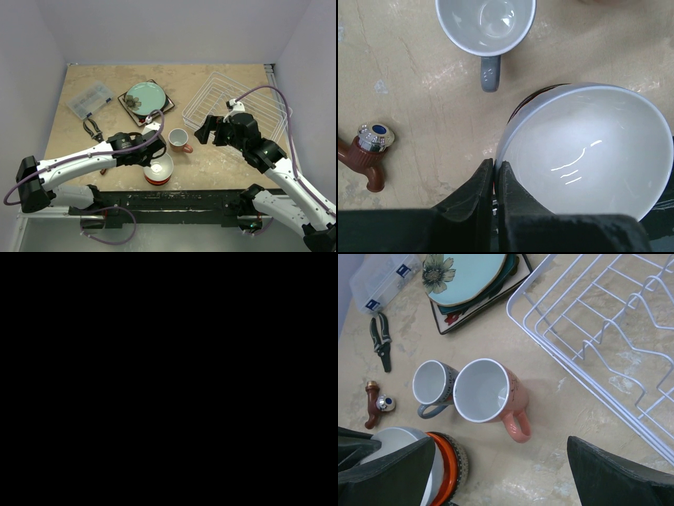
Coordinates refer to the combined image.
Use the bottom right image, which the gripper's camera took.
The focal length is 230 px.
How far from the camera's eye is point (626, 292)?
0.33 metres

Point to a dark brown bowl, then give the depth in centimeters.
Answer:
[463, 461], 34.0 centimeters

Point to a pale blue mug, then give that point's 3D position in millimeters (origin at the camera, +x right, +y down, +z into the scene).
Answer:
(431,383), at (-125, 7, 380)

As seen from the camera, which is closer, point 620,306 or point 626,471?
point 626,471

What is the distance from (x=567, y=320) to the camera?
0.36 m

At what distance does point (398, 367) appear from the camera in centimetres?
51.7

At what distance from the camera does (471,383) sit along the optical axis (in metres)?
0.32

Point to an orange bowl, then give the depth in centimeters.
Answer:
(447, 470), 31.4 centimeters

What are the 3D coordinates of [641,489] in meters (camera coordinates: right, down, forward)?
(0.041, 0.033, 0.068)

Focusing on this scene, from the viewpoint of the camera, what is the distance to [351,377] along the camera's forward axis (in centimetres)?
59.3

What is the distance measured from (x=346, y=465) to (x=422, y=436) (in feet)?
0.31

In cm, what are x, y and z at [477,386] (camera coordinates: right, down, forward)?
(-4.1, 1.0, 32.8)

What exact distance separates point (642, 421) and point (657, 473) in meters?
0.24

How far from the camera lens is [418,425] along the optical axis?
45.5 cm

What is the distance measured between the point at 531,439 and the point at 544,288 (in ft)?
0.82

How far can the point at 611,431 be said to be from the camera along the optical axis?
0.30 meters

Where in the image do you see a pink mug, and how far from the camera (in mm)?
(486,391), 348 mm

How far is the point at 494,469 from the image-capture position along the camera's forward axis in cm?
36.4

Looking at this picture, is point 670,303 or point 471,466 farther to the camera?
point 471,466

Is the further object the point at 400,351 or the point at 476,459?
the point at 400,351

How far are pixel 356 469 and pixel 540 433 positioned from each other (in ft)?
0.94
